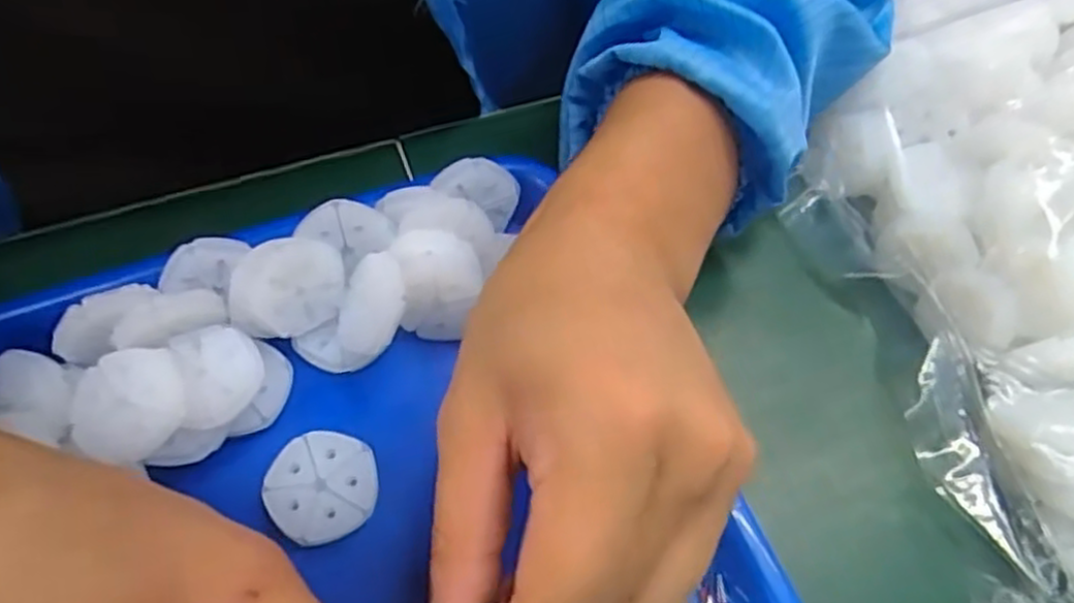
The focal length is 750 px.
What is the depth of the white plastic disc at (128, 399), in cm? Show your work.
Opposite edges: (70, 410), (186, 410)
Actual size ≈ 3.9 cm
Size in the image = 186 - 70 = 116 px
Distance from the camera = focal length · actual size / size in the image = 750 · 3.9 / 116 = 25.2 cm
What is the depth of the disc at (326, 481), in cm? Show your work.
Opposite edges: (261, 489), (378, 489)
Actual size ≈ 4.2 cm
Size in the image = 378 - 261 = 117 px
Distance from the camera = focal length · actual size / size in the image = 750 · 4.2 / 117 = 26.9 cm
